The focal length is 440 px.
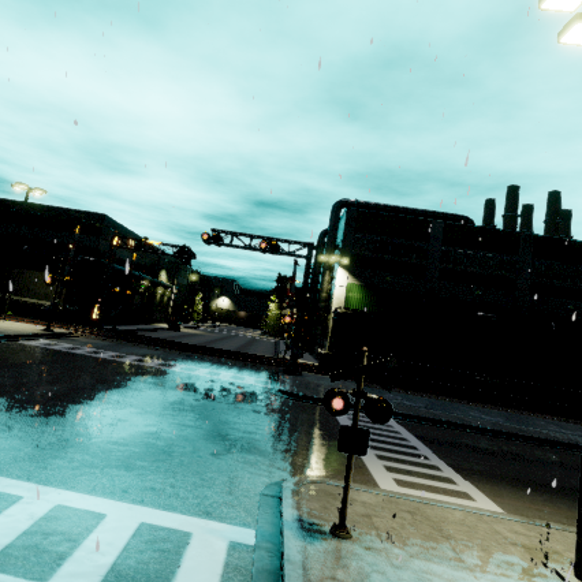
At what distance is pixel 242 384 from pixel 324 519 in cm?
1540

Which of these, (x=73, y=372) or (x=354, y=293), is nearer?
(x=73, y=372)

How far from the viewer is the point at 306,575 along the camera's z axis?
5957mm

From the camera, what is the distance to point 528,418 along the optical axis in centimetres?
3031

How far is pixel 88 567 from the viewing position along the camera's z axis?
18.2 feet

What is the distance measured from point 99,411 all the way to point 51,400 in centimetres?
160

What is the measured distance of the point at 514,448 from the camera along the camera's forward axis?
63.1ft

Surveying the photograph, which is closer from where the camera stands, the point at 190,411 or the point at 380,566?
the point at 380,566

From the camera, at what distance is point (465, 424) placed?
845 inches

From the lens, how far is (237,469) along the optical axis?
1021 cm

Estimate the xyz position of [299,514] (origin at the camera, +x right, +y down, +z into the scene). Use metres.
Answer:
(0.09, 3.79, 7.79)

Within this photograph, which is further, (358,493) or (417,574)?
(358,493)

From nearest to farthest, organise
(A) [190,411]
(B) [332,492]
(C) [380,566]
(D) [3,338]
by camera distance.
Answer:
(C) [380,566]
(B) [332,492]
(A) [190,411]
(D) [3,338]

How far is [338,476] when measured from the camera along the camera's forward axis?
11.2 m

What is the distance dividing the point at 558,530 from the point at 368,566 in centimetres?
531

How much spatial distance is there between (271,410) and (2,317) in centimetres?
2541

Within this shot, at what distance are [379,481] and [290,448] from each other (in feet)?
8.45

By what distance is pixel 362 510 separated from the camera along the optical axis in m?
8.63

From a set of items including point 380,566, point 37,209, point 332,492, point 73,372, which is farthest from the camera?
point 37,209

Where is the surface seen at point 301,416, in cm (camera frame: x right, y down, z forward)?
(28, 488, 1766)

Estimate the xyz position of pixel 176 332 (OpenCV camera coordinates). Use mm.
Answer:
(-15310, 5483, 56880)

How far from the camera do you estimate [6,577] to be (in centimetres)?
502

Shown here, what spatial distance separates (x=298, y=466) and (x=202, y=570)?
5457mm
